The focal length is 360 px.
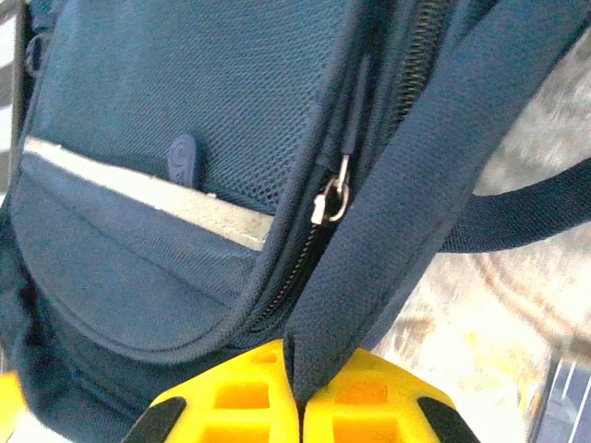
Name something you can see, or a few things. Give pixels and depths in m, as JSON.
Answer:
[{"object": "dark backpack strap", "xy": [406, 185], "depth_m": 0.064}]

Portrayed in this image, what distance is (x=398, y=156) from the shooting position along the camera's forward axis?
0.215 ft

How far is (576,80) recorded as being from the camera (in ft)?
0.437

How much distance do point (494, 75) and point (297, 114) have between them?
2.10 inches

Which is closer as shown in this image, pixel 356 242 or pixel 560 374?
pixel 356 242

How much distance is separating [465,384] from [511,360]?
21 millimetres

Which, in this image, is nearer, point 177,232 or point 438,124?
point 438,124

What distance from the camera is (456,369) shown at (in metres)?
0.153

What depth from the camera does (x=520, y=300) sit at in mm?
141

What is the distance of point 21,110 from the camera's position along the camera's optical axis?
309mm

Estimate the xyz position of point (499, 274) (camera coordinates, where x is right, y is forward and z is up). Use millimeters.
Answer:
(82, 146, -22)

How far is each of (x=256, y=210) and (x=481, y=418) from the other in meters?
0.127

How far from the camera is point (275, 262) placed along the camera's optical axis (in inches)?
3.99

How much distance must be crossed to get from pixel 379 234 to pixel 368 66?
0.169ft

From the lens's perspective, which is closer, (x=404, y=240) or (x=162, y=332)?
(x=404, y=240)

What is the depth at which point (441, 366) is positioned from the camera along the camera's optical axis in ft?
0.513

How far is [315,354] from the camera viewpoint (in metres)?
0.066

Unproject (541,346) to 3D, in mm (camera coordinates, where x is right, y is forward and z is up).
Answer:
(94, 137, -48)
